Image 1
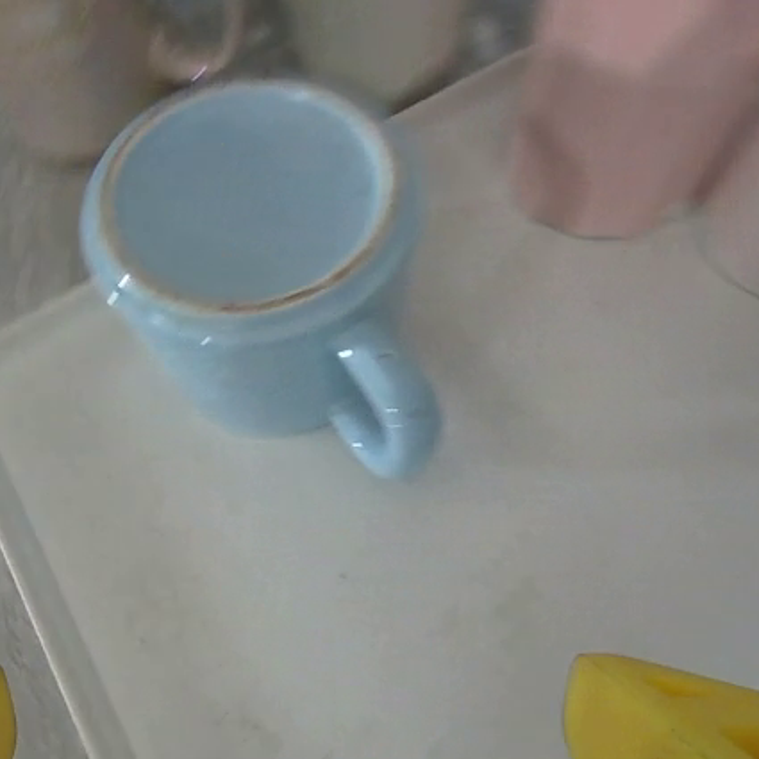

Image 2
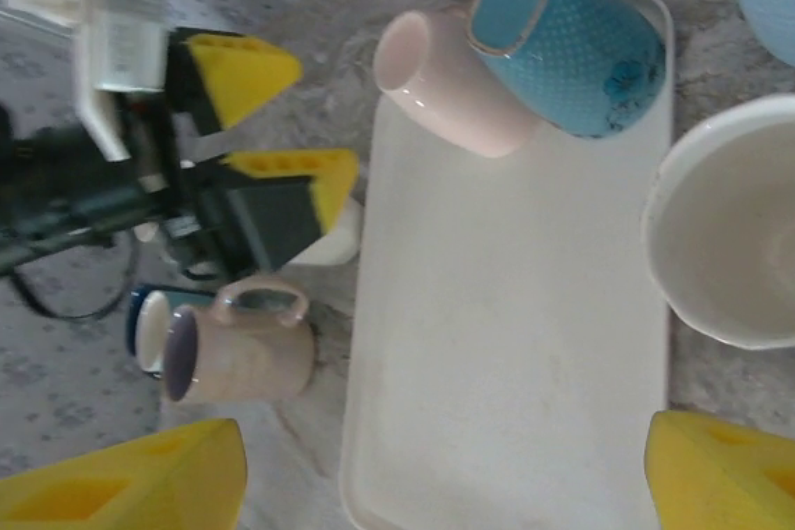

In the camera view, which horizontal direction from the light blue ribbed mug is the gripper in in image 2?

left

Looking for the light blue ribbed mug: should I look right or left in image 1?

left

